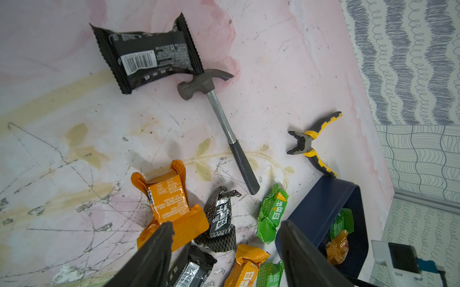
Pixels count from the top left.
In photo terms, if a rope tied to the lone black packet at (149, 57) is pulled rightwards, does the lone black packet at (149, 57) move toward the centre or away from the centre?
toward the centre

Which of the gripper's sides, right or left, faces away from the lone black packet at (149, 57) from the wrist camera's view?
right

